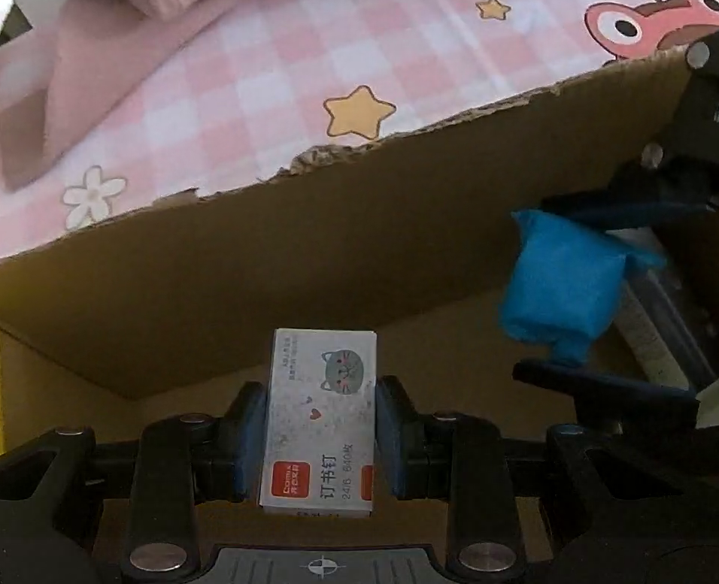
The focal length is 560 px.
Find the real distance, not the image one, between the spot at pixel (450, 98) and the spot at pixel (43, 424). [centimetres] Answer: 22.2 cm.
I'm wondering how far the spot at pixel (12, 17) is from the spot at pixel (554, 304). [centimetres] Answer: 40.8 cm.
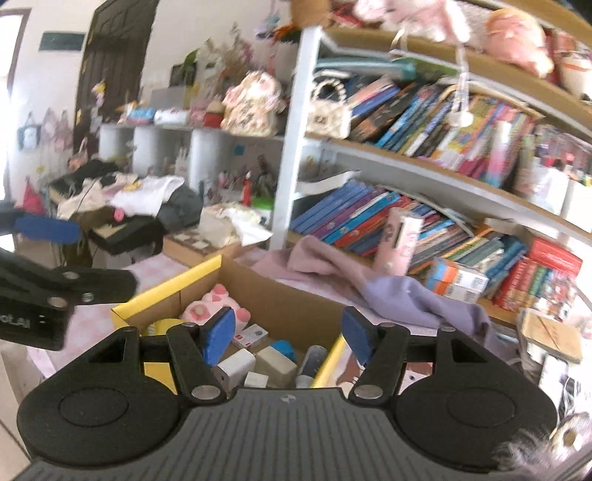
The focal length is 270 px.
Find the real distance, not the image one, between the spot at pixel (256, 90) and the spot at pixel (263, 163). [centimetres] Answer: 29.3 cm.
I'm wondering how far the spot at pixel (426, 88) is from the spot at pixel (102, 51). [centimetres] Answer: 226.7 cm.
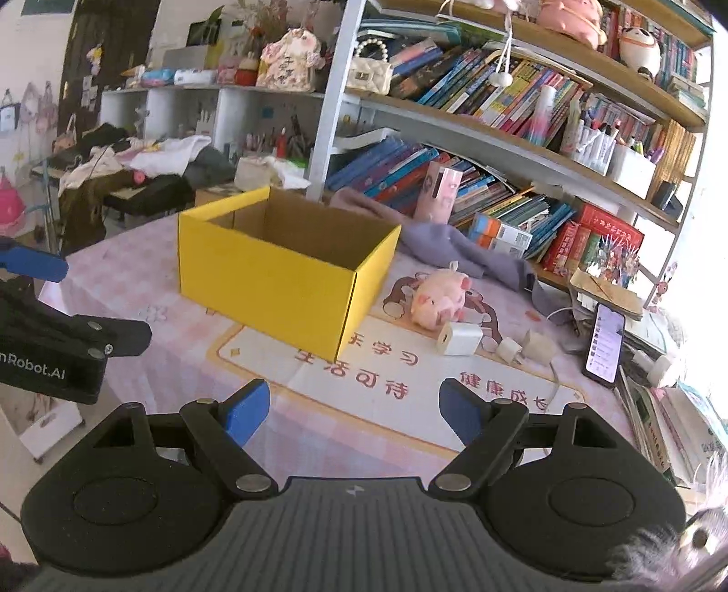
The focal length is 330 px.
Find the real distance, not the image one, between the spot at pixel (594, 262) and the spot at pixel (414, 326). [centimetres] Answer: 54.9 cm.
I'm wondering how far the spot at pixel (317, 315) is from the spot at pixel (270, 18). [centimetres] Answer: 96.0 cm.
